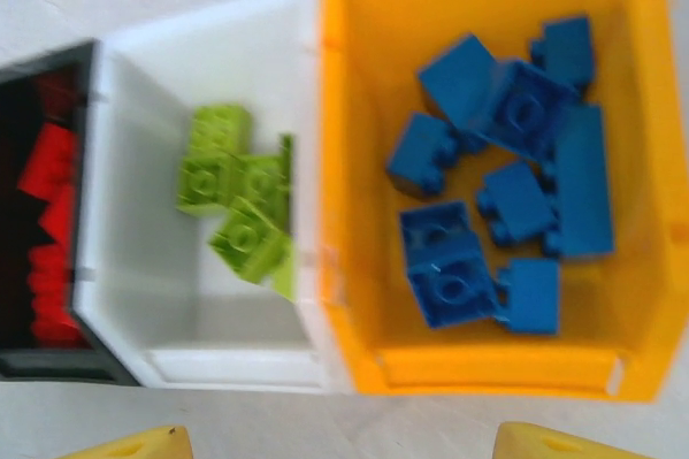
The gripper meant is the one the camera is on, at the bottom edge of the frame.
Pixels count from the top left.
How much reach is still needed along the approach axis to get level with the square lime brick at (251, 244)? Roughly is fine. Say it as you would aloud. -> Fifteen centimetres
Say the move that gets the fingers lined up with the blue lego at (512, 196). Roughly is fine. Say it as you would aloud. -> Eight centimetres to the right; two centimetres up
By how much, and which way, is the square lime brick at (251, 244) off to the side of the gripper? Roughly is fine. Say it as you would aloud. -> Four centimetres to the left
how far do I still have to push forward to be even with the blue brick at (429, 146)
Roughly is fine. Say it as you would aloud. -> Fifteen centimetres
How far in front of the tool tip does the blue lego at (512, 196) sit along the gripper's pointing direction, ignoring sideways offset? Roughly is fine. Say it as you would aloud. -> Twelve centimetres
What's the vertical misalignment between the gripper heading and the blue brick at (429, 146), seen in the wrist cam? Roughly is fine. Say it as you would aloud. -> Three centimetres up
